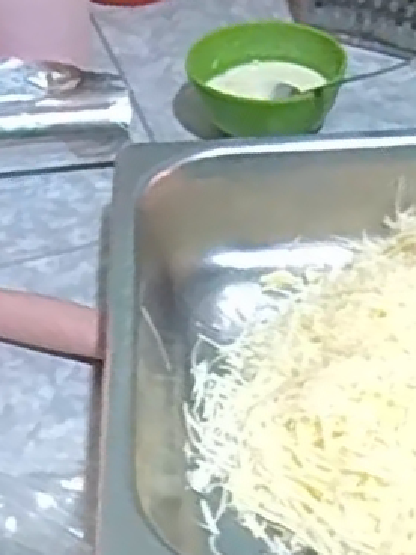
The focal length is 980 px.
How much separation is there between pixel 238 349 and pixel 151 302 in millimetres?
46

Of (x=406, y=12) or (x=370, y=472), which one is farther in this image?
(x=406, y=12)

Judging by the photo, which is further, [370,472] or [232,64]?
[232,64]

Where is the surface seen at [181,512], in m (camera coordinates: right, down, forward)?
(-0.010, 0.089, 0.383)

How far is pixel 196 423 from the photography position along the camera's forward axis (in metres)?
0.425

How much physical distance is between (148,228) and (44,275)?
0.069 m

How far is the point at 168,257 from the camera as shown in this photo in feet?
1.575

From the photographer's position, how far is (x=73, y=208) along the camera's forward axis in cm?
54.8

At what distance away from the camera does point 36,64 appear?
569mm

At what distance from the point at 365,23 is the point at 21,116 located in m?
0.255

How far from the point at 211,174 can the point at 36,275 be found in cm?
10.5

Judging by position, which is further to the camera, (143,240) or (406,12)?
(406,12)

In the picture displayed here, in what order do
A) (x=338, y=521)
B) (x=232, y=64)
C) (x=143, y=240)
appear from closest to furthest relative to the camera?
(x=338, y=521) < (x=143, y=240) < (x=232, y=64)

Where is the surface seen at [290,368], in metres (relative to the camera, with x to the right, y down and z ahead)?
(0.035, 0.039, 0.430)

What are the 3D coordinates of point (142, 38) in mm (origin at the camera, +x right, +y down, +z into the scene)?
(-48, -173, 704)

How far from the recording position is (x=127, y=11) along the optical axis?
731 mm

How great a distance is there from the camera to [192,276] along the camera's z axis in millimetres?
485

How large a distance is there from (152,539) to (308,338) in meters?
0.149

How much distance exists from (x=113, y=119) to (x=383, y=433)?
0.252 meters

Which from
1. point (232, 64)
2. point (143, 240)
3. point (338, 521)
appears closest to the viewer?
point (338, 521)

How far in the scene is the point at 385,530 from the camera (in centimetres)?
36.5

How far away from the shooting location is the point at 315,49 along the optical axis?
589mm

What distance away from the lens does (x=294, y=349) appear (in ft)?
1.434
